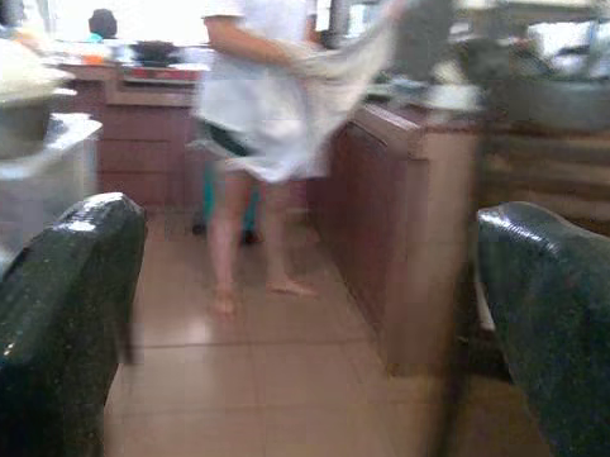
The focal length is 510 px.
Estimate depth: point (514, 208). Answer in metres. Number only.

0.109

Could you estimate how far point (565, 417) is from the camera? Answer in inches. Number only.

3.0

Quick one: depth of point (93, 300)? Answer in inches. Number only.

2.8

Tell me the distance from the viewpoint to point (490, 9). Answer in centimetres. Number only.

107.8

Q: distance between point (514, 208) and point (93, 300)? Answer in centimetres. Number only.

8.4

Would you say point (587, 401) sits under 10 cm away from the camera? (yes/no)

yes

